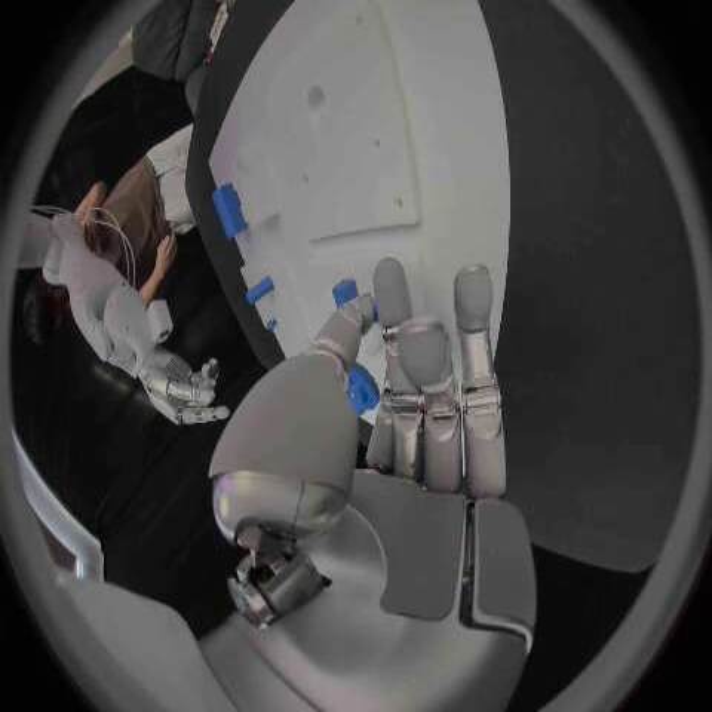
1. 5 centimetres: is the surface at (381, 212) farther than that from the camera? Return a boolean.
true
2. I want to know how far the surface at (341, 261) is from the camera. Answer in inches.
Roughly 6.5 inches.
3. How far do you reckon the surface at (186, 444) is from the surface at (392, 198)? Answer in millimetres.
Looks like 1432 millimetres.
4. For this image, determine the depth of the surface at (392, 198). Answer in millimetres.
I'd say 105 millimetres.
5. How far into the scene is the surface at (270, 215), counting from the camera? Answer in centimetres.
Maybe 17.8 centimetres.
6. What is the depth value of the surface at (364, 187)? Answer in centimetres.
Approximately 11.1 centimetres.
